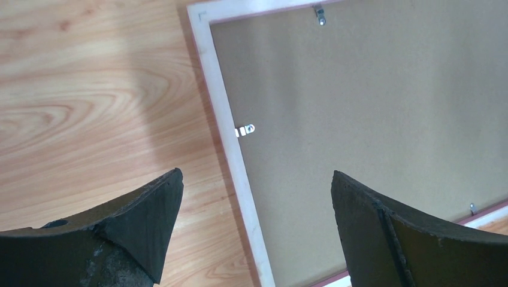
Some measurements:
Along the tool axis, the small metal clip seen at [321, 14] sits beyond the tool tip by 7.4 inches.
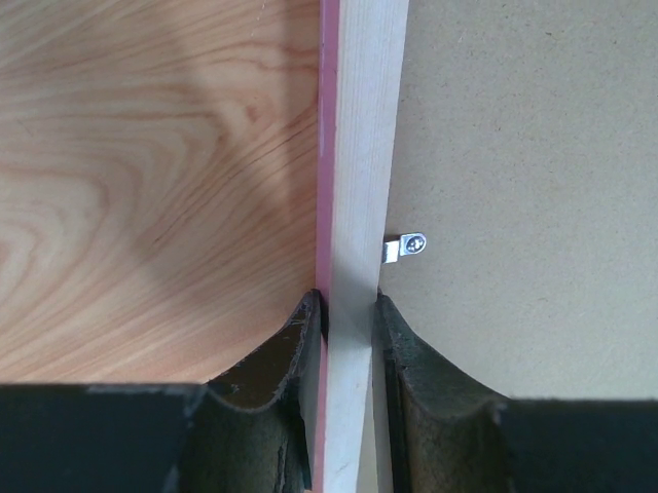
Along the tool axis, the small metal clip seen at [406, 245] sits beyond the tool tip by 0.6 inches.
